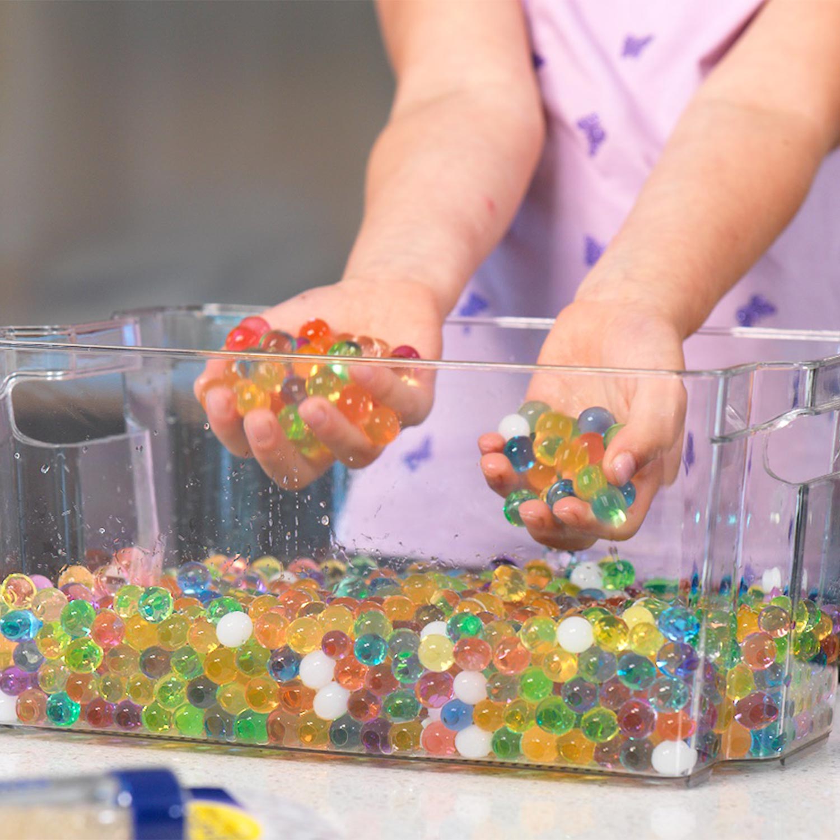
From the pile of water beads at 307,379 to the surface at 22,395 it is 0.105 m.
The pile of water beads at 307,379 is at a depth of 0.644 m.
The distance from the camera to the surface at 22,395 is 0.670 m.
